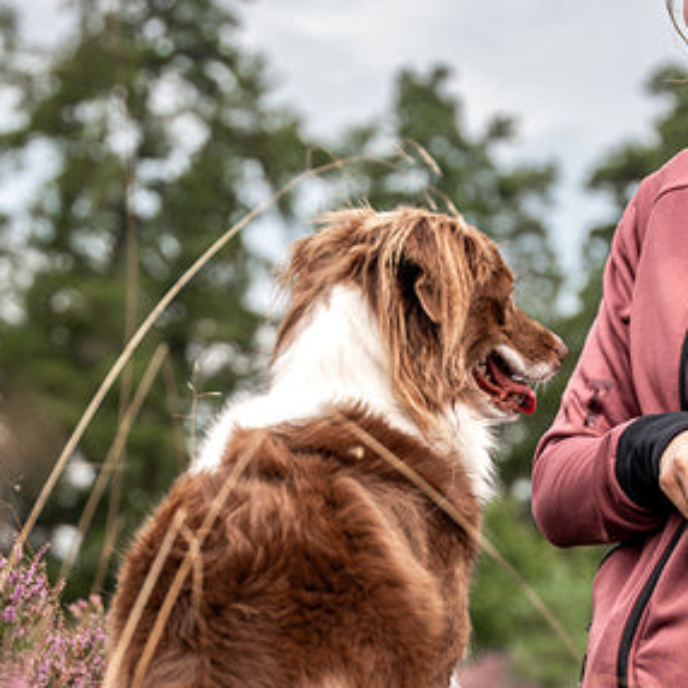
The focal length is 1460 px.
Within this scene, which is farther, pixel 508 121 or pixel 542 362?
pixel 508 121

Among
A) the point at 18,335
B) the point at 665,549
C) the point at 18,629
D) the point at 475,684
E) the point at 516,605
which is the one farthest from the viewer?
the point at 18,335

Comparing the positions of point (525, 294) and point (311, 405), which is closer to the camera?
point (311, 405)

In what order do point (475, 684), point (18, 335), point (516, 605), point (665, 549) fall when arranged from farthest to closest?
point (18, 335), point (516, 605), point (475, 684), point (665, 549)

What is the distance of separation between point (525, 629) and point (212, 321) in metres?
9.02

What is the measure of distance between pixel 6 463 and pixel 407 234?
1.42 meters

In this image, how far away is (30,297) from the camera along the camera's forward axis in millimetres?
30521

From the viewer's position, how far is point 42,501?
3.23 meters

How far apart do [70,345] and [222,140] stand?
5.16 meters

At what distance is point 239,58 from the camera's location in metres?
31.6

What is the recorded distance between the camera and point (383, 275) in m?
4.10

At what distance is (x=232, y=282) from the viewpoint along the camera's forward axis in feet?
97.2

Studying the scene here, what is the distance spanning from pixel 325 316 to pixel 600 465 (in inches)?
36.4

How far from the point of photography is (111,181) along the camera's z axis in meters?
28.2

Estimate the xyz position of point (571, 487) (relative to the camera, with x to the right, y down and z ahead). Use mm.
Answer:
(591, 372, 3751)

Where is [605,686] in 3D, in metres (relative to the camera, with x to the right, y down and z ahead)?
(0.63, 0.83, 3.47)

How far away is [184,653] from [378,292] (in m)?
1.27

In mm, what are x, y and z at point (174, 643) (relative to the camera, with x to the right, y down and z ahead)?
(-370, 662, 3288)

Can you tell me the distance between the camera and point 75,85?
101ft

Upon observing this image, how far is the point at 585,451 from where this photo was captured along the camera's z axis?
3.78 meters

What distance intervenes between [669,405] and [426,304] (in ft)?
2.45

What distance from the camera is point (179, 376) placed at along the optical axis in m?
27.9
